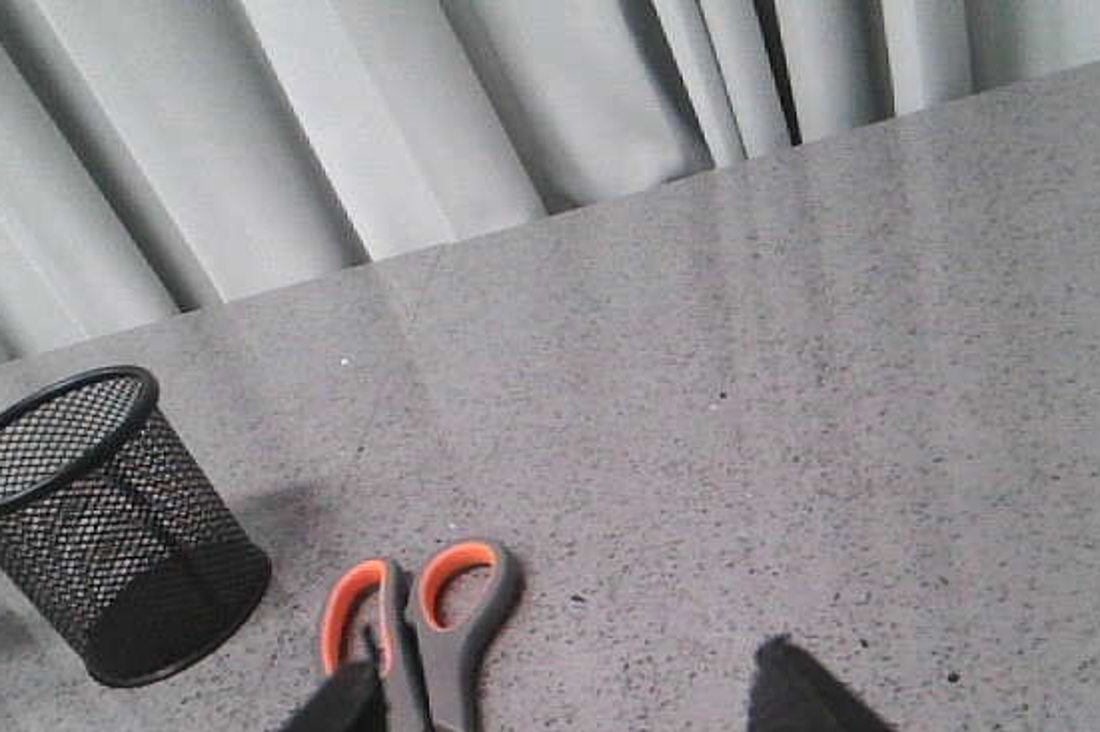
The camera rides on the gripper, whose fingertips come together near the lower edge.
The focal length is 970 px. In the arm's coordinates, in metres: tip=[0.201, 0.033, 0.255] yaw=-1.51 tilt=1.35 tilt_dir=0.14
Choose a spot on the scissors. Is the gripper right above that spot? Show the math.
Scissors: at (430, 659)
Where the gripper would land: below the image
Error right in the image ≈ -0.097 m
Error up in the image ≈ 0.157 m
Image right, in the arm's axes = (cos(yaw), sin(yaw)) = (cos(-1.51), sin(-1.51)) = (0.061, -0.998)
Image up, in the arm's axes = (-sin(yaw), cos(yaw)) = (0.998, 0.061)
Move = error right * image right + error up * image up = -0.097 * (0.061, -0.998) + 0.157 * (0.998, 0.061) = (0.151, 0.106) m
Goal = tip + move = (0.201, 0.033) + (0.151, 0.106) = (0.352, 0.139) m
Distance to move = sqrt(0.151^2 + 0.106^2) = 0.184 m
Lined up (within 0.02 m)? 0.184 >= 0.02, so no
